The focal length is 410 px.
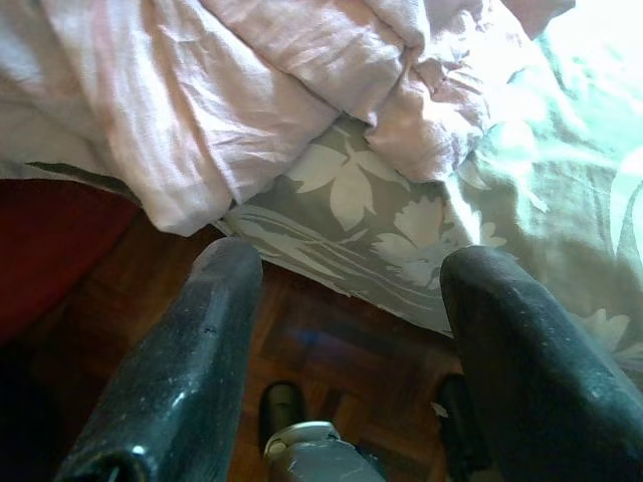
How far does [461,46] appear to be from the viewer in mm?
222

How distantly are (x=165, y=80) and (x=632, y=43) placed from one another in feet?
1.01

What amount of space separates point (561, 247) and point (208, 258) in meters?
0.25

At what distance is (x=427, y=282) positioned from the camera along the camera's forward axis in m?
0.32

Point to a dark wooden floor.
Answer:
(333, 351)

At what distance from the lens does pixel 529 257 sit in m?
0.27

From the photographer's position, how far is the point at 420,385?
65.3 centimetres

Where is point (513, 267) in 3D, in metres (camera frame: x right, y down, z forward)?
(0.040, 0.005, 0.082)

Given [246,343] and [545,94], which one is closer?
[246,343]

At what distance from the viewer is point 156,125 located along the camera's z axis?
222mm

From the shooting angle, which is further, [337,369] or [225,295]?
[337,369]

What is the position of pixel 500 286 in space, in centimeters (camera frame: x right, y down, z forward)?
(3.4, 0.8, 7.5)

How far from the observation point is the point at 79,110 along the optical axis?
23.5 cm

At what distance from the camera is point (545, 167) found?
0.26 metres

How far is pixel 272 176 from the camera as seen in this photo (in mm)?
254

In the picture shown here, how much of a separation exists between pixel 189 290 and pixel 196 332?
13 millimetres

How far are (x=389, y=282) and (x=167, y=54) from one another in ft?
0.79

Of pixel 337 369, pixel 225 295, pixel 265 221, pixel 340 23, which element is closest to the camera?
pixel 225 295
